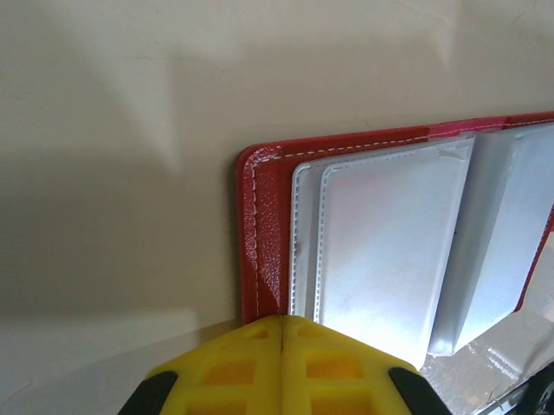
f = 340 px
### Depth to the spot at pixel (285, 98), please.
0.075 m or so.

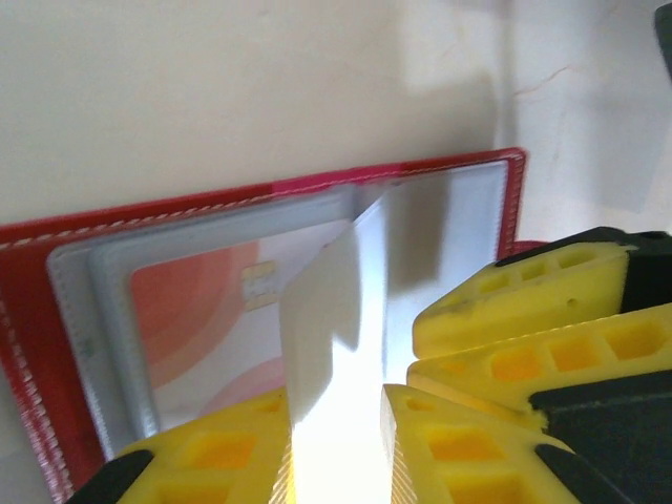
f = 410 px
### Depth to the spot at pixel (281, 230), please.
0.100 m or so.

